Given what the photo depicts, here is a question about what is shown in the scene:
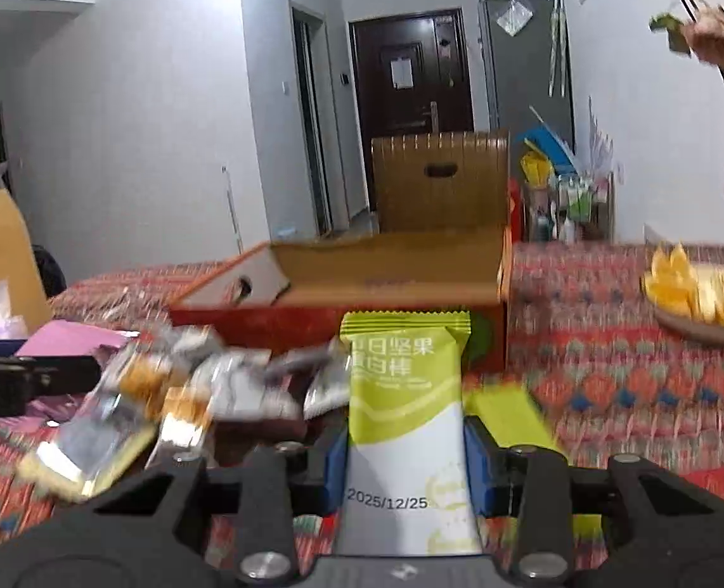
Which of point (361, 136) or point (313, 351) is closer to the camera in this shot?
point (313, 351)

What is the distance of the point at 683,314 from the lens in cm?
34.9

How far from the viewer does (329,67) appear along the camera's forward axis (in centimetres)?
403.4

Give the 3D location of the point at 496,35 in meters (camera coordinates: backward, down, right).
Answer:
(-2.597, -1.665, 0.811)

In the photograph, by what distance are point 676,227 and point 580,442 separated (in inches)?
44.87

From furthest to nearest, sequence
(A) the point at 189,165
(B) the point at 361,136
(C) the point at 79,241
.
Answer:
(B) the point at 361,136 → (C) the point at 79,241 → (A) the point at 189,165

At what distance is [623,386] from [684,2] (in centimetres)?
50.4

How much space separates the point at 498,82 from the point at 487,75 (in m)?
0.09

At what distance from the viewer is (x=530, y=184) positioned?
2.52 metres

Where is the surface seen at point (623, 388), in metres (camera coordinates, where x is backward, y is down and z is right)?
(-0.315, 0.071, 0.198)

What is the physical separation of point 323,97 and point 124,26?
6.207 feet

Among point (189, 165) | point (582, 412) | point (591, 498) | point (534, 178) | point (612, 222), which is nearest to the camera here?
point (591, 498)

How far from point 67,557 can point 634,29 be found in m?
1.75

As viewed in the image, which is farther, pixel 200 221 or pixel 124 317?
pixel 200 221

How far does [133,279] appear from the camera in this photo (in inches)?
33.44

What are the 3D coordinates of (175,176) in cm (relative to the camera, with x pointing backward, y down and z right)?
(-301.1, -81.2, -129.5)

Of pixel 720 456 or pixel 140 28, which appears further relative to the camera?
pixel 140 28

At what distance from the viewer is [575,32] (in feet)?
7.17

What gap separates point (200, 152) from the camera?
2.91m

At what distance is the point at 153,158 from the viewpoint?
3011mm

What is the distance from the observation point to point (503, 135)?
1209 mm

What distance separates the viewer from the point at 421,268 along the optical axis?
577mm

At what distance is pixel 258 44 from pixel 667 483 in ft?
10.76
